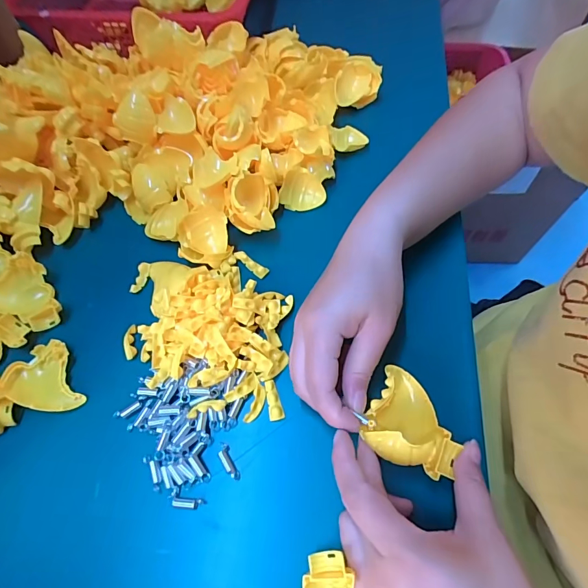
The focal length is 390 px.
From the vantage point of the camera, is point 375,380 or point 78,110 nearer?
point 375,380

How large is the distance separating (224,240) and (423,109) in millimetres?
338

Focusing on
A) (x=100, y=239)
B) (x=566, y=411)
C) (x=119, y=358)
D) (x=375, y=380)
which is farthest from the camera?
(x=100, y=239)

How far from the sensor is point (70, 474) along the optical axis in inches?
12.52

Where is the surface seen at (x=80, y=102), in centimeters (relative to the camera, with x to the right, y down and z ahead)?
(-20.6, -18.4, 38.0)

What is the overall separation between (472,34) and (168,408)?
129.8 centimetres

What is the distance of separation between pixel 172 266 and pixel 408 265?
209 mm

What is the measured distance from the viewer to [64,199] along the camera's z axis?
374 mm

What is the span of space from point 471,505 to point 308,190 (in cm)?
28.8

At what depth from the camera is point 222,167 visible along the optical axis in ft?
1.189

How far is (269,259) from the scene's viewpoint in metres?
0.354

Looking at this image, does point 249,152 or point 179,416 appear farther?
point 249,152

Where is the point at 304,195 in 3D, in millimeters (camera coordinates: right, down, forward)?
(10, -96, 380)

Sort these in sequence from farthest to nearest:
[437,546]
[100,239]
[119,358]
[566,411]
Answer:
[100,239], [119,358], [566,411], [437,546]

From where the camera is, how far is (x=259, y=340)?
0.302 metres

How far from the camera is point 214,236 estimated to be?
347 millimetres

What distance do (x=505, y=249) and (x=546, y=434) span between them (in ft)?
3.467

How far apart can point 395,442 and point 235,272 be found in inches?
7.55

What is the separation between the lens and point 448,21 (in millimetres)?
1051

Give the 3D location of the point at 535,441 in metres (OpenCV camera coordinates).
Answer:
(0.146, 0.089, 0.229)

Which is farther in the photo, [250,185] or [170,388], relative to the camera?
[250,185]

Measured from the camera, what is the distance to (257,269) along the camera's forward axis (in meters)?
0.350

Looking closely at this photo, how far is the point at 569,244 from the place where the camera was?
3.380 ft
